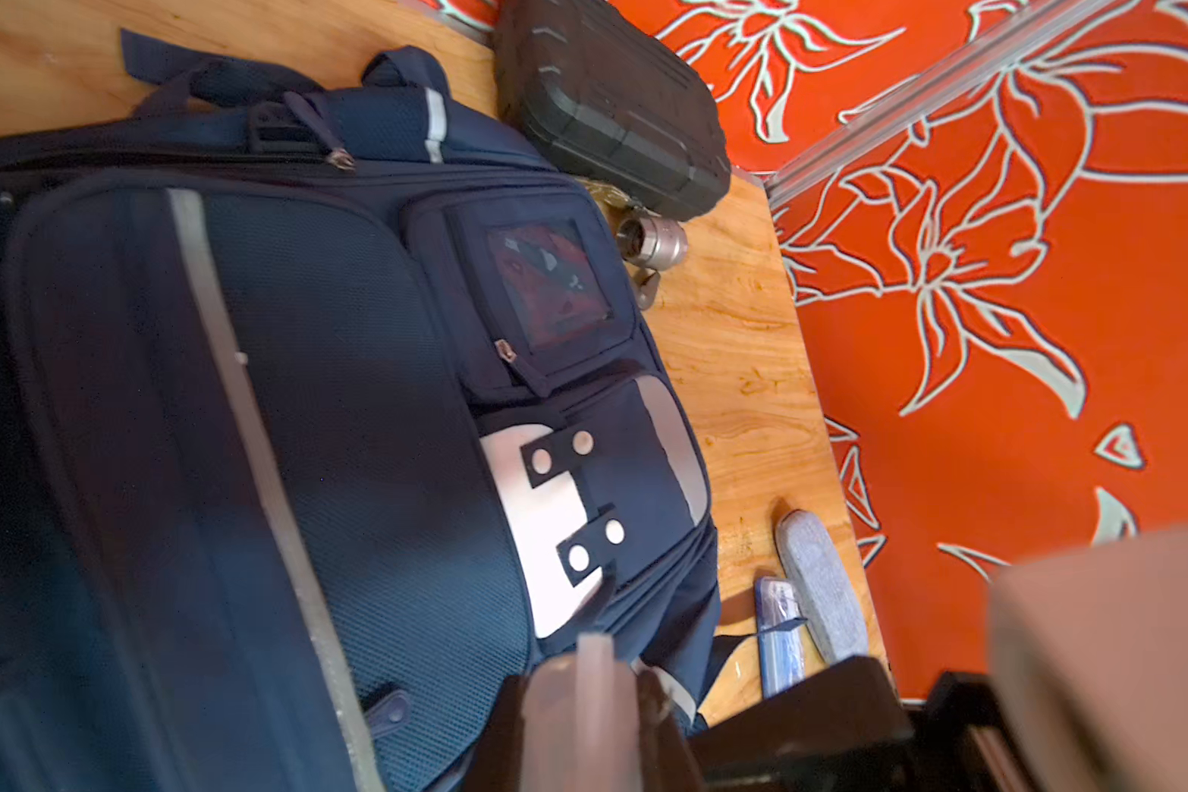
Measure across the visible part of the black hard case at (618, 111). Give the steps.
Actual size ≈ 25.0 cm
Opposite edges: (499, 21), (725, 192)
Size in the image = √((725 - 499)² + (192 - 21)²) = 283 px
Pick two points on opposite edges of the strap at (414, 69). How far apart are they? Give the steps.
Actual size ≈ 4.6 cm
Opposite edges: (370, 63), (445, 74)
Size in the image = √((445 - 370)² + (74 - 63)²) = 76 px
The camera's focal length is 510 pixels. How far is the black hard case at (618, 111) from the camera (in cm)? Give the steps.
Depth = focal length × actual size / size in the image = 510 × 25.0 / 283 = 45.1 cm
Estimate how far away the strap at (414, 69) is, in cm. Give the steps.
Depth = focal length × actual size / size in the image = 510 × 4.6 / 76 = 30.9 cm
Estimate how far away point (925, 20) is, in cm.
55.8
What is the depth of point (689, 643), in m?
0.34
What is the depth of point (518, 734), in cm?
7.8
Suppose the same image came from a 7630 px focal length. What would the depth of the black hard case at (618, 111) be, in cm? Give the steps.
Depth = focal length × actual size / size in the image = 7630 × 25.0 / 283 = 674.0 cm
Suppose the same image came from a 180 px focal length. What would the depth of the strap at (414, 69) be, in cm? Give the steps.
Depth = focal length × actual size / size in the image = 180 × 4.6 / 76 = 10.9 cm
